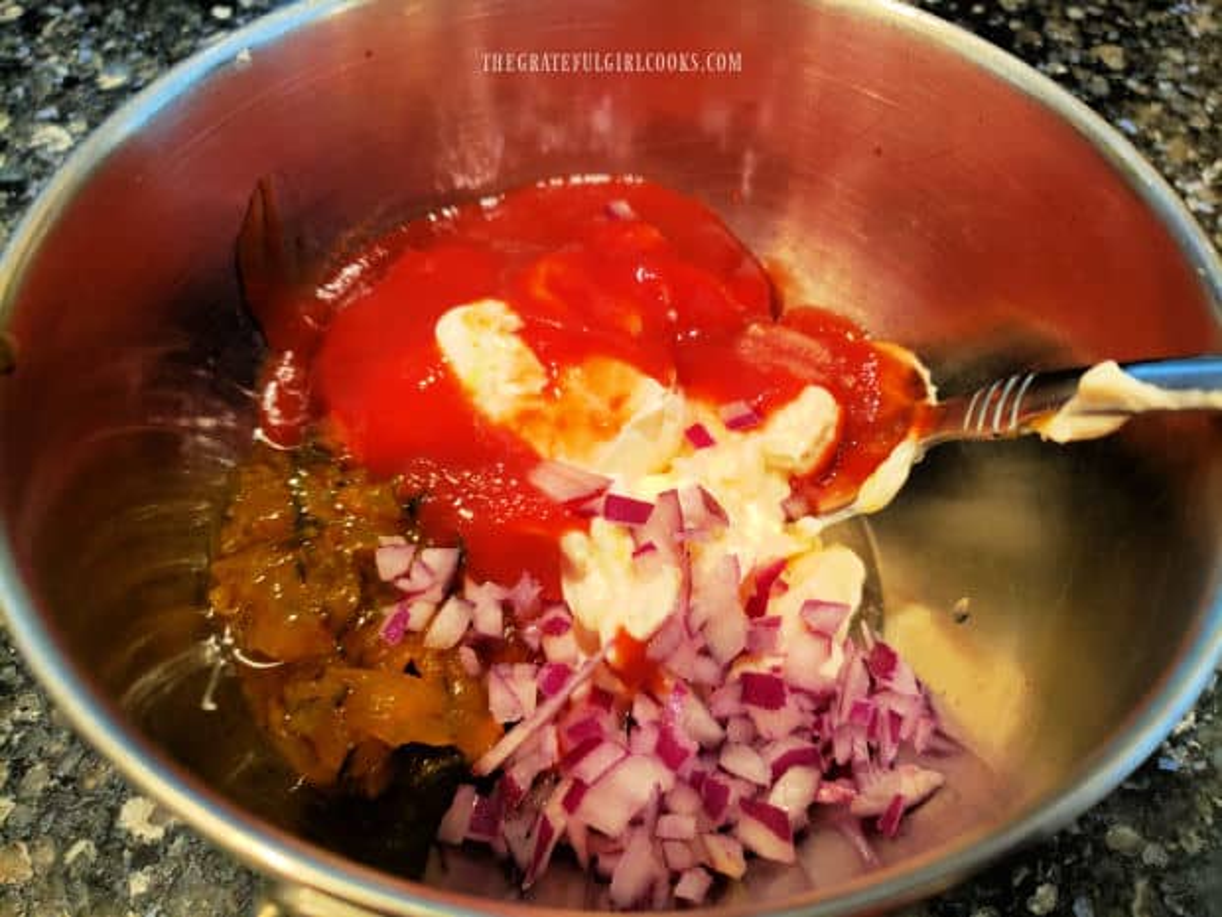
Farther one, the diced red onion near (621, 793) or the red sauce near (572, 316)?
the red sauce

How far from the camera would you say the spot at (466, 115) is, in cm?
25.7 centimeters

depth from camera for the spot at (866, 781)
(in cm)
21.2 centimeters

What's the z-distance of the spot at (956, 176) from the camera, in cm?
24.6 centimeters

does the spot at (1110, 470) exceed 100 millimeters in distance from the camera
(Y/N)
Y

